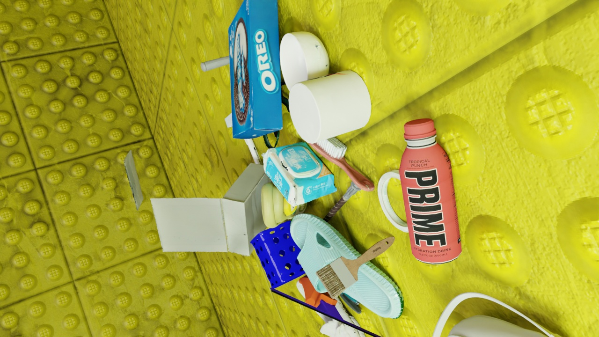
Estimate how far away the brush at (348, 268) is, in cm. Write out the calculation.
Edges: (322, 283), (394, 238)
Actual span across the view ≈ 13.0 cm
Apparent span = √((394 − 322)² + (283 − 238)²) = 85 px
Focal length ≈ 430 px
Depth = focal length × actual span ÷ apparent span = 430 × 13.0 ÷ 85 = 65.8 cm
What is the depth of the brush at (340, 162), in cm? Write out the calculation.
Edges: (314, 143), (372, 190)
Actual span across the view ≈ 12.6 cm
Apparent span = √((372 − 314)² + (190 − 143)²) = 75 px
Depth = focal length × actual span ÷ apparent span = 430 × 12.6 ÷ 75 = 72.2 cm
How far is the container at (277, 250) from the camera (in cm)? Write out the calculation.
Edges: (268, 228), (291, 280)
Actual span across the view ≈ 12.2 cm
Apparent span = √((291 − 268)² + (280 − 228)²) = 57 px
Depth = focal length × actual span ÷ apparent span = 430 × 12.2 ÷ 57 = 92.0 cm
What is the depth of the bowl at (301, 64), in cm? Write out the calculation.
Edges: (288, 33), (288, 90)
Actual span across the view ≈ 9.3 cm
Apparent span = 90 − 33 = 57 px
Depth = focal length × actual span ÷ apparent span = 430 × 9.3 ÷ 57 = 70.2 cm
